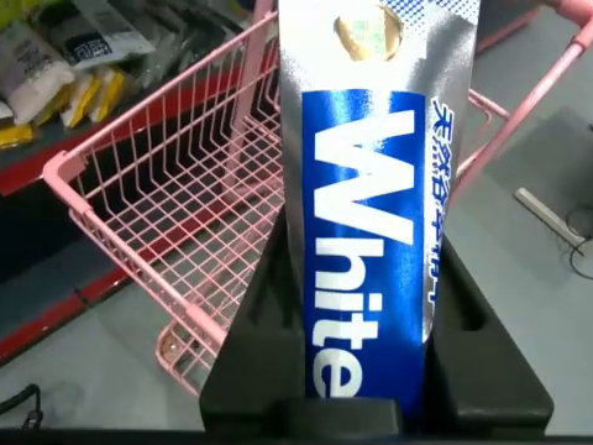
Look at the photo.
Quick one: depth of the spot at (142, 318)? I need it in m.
Its depth is about 1.095 m.
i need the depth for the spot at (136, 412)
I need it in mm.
The spot at (136, 412) sits about 987 mm away.
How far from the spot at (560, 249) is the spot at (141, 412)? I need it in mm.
Approximately 1406 mm.
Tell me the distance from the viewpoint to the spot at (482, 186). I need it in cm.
The spot at (482, 186) sits about 147.0 cm away.
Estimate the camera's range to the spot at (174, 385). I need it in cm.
Estimated at 102.6 cm.
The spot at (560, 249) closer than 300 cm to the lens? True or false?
true
